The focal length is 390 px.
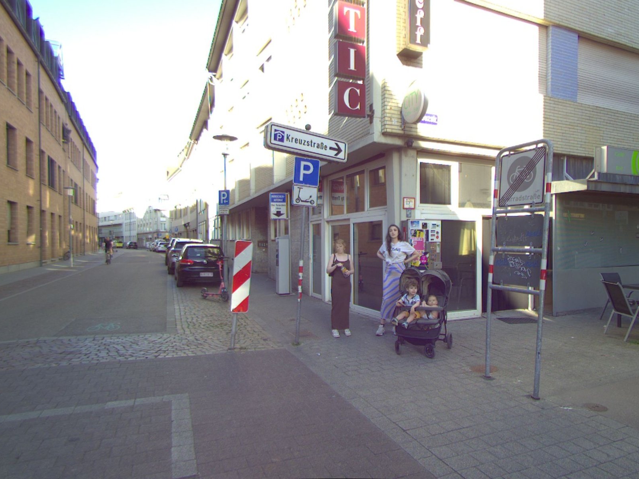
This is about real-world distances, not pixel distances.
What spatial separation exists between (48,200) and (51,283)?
17.9 m

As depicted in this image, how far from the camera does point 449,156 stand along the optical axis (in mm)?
7505

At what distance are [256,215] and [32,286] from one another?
8.84 meters

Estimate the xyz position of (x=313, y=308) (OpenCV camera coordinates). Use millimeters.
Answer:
(-113, 1499, 8841)

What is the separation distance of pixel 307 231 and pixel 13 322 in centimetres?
650

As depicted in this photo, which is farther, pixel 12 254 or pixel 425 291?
pixel 12 254

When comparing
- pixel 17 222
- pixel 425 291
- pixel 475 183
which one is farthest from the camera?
pixel 17 222

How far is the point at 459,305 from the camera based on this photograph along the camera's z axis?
7.77 meters

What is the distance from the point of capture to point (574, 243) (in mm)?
8175

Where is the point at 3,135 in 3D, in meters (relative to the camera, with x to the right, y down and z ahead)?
(-15.49, -4.89, 20.42)

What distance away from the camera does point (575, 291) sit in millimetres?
8171

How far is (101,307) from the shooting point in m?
9.11

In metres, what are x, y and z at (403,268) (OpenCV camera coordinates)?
(1.26, 0.42, 5.83)

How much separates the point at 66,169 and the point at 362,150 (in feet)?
128

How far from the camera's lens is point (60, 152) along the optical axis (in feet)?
109

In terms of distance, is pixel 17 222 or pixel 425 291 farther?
pixel 17 222

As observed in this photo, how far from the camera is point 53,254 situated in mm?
30320

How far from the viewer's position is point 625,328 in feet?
20.8

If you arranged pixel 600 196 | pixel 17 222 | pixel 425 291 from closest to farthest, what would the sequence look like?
pixel 425 291
pixel 600 196
pixel 17 222

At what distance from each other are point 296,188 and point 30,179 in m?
24.9

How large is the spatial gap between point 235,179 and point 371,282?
12831 millimetres

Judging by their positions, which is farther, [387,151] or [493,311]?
[493,311]

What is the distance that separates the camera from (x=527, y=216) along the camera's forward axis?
8184 mm
